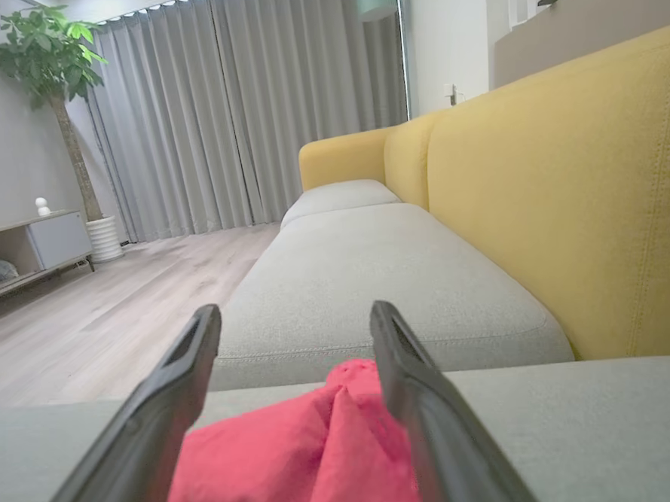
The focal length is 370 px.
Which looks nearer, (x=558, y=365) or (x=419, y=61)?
(x=558, y=365)

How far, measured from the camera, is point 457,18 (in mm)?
1894

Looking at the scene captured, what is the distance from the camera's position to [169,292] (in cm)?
193.6

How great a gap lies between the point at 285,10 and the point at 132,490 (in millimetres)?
3833

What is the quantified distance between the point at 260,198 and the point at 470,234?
2.86 m

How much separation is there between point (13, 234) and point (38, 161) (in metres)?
0.84

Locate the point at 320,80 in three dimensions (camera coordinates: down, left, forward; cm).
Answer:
(-148.6, 13.5, 338.6)

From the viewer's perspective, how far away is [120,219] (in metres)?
3.63

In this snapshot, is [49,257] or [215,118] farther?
[215,118]

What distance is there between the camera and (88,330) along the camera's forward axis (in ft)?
5.11

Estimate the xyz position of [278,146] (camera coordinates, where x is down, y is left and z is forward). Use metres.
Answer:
(-0.967, 0.530, 3.509)

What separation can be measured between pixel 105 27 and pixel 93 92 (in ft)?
1.86

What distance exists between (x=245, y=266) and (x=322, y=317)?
174.8 centimetres

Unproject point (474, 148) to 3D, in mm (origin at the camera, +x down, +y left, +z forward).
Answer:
(-243, -330, 957)

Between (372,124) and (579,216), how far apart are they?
3.12m

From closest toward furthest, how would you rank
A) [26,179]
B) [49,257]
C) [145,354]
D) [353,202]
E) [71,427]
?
[71,427] → [145,354] → [353,202] → [49,257] → [26,179]

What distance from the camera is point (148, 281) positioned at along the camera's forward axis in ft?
7.26

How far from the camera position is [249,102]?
11.212 feet

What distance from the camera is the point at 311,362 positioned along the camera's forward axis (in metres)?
0.52

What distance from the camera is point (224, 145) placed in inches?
137.87

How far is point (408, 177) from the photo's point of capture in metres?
1.73

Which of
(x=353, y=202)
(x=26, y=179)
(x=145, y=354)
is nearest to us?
(x=145, y=354)

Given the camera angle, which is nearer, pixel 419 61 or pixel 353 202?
pixel 353 202
